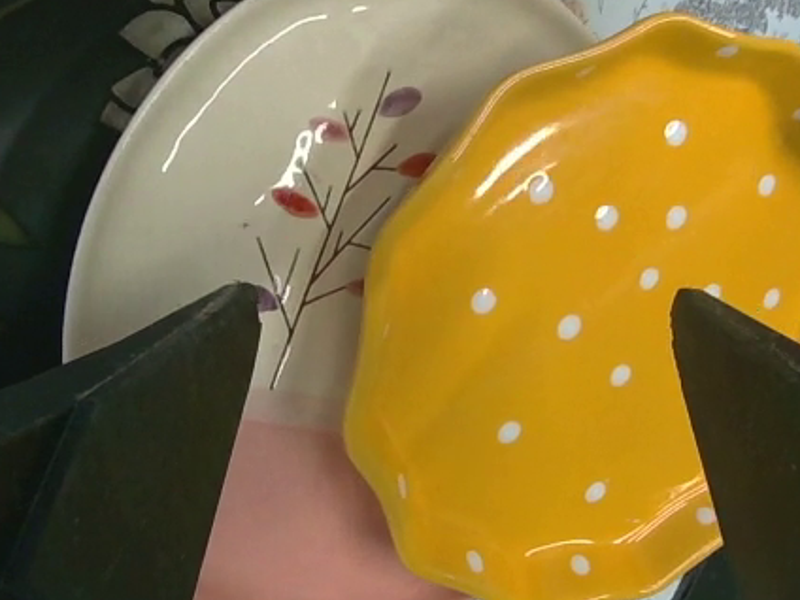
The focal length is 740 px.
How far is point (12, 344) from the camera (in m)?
0.177
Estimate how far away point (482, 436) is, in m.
0.225
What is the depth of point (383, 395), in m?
0.203
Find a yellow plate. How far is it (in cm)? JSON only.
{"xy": [646, 166], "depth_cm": 22.4}
